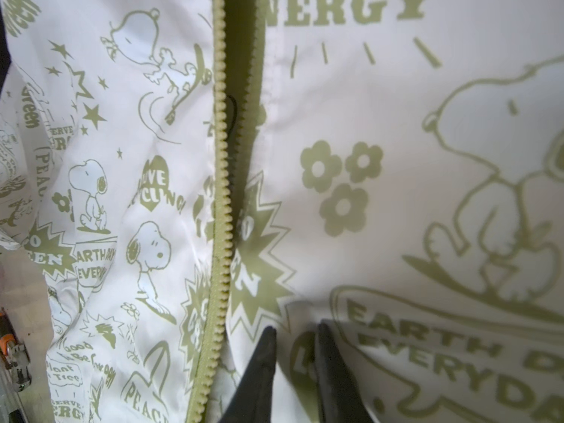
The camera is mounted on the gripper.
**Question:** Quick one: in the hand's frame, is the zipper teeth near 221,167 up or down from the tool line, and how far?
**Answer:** 5.5 cm up.

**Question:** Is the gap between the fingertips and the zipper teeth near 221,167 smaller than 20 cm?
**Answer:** Yes.

